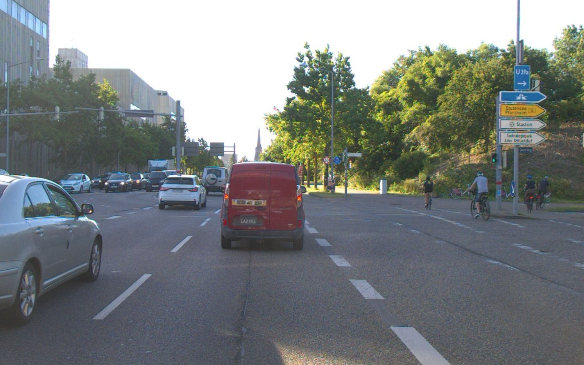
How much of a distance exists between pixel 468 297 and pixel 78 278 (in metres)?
5.11

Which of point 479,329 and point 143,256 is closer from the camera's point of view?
point 479,329

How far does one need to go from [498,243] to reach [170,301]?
9.88 m

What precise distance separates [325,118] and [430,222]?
34.4m

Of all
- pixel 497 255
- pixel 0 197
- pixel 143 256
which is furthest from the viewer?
pixel 497 255

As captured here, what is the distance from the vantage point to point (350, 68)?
176ft

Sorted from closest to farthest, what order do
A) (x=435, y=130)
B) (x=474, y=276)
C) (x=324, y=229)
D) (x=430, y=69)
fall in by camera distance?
(x=474, y=276), (x=324, y=229), (x=435, y=130), (x=430, y=69)

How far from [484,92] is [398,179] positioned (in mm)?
11684

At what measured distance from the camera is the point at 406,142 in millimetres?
68075

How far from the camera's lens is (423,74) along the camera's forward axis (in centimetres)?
6785

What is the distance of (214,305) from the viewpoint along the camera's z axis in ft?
24.0

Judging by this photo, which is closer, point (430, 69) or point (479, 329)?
point (479, 329)

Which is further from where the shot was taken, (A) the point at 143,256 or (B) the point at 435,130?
(B) the point at 435,130

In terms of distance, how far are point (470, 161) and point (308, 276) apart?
1783 inches

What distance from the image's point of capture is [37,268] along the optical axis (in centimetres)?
642

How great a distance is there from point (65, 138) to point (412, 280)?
59250 mm

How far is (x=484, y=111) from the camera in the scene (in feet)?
170

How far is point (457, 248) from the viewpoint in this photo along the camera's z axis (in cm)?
1392

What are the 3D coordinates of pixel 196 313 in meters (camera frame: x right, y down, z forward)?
(-1.05, 1.36, 6.89)

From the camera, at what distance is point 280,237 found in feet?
40.8

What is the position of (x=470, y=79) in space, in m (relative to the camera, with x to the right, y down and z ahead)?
(14.63, -8.02, 52.25)

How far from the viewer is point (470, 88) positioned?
51472mm

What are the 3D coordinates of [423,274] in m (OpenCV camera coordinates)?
(2.08, 1.39, 10.12)
